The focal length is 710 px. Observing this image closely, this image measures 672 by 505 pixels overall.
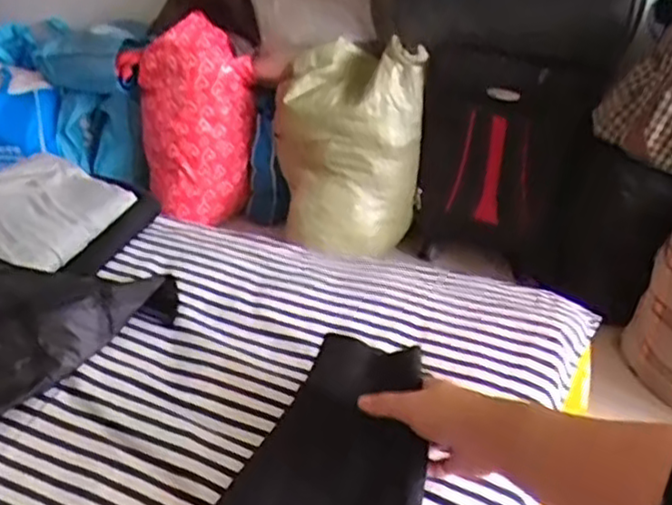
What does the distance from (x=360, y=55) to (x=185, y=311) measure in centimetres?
82.8

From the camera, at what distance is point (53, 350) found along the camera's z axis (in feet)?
2.472

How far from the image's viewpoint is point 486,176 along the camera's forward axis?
1.524m

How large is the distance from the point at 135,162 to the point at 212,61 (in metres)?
0.376

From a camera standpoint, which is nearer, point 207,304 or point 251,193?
point 207,304

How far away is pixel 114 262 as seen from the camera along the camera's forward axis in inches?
37.12

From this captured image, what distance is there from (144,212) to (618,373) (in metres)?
1.043

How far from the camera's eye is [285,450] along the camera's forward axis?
651 mm

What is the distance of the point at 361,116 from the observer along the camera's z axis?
4.896 feet

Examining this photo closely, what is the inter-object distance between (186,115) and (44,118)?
45.0 centimetres

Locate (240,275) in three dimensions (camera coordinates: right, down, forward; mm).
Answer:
(-125, 30, 926)

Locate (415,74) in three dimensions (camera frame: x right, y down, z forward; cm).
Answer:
(16.4, -36.7, 145.5)

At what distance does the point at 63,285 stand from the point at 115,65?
40.49 inches

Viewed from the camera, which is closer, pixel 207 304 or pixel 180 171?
pixel 207 304

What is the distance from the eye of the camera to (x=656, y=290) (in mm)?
1314

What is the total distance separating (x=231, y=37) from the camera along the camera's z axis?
162.1cm

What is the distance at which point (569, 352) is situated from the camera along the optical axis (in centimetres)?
80.4

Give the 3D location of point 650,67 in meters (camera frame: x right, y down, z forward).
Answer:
(0.585, -0.344, 1.315)

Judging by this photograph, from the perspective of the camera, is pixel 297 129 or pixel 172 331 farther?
pixel 297 129

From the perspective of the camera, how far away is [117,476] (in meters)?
0.669

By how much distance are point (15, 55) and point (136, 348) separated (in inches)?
57.67

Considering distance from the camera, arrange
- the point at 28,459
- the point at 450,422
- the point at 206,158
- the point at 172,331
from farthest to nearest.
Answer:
the point at 206,158 → the point at 172,331 → the point at 28,459 → the point at 450,422

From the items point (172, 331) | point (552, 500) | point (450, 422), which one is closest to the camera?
point (552, 500)
